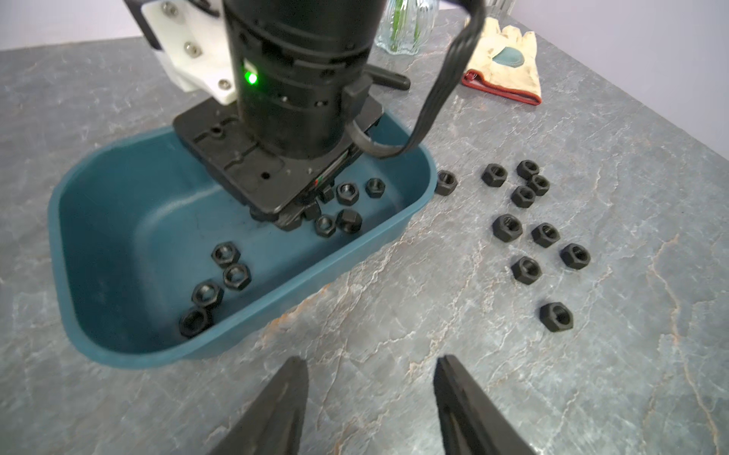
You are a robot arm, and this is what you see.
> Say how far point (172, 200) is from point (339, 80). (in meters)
About 0.216m.
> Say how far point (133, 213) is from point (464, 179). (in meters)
About 0.322m.
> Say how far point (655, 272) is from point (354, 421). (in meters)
About 0.327m.
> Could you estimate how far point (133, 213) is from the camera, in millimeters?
About 210mm.
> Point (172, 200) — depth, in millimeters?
About 231mm.
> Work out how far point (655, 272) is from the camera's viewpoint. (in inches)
About 10.3in.
